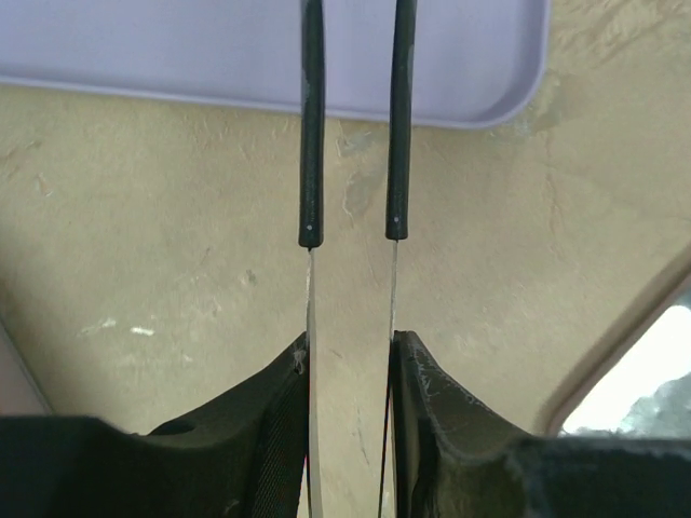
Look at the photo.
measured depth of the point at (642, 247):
8.9 in
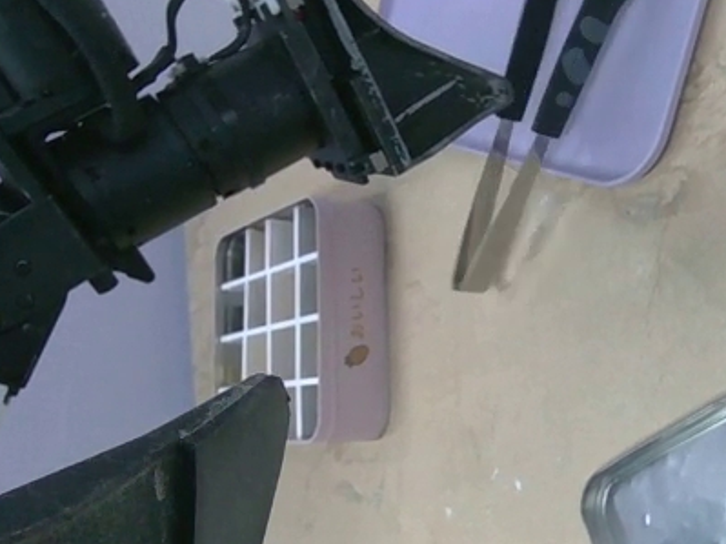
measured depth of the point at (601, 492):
16.0 in
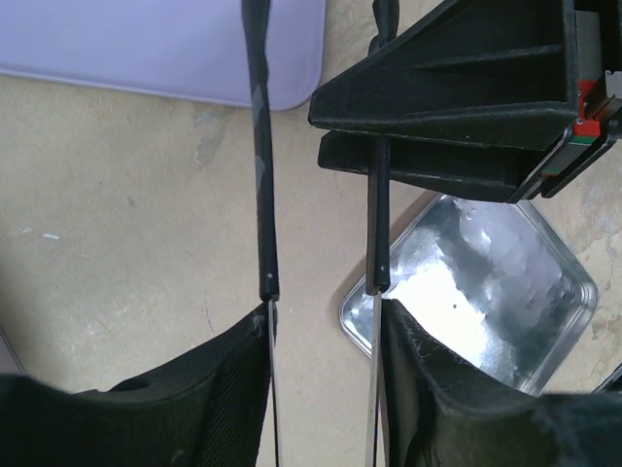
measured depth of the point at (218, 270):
12.2 in
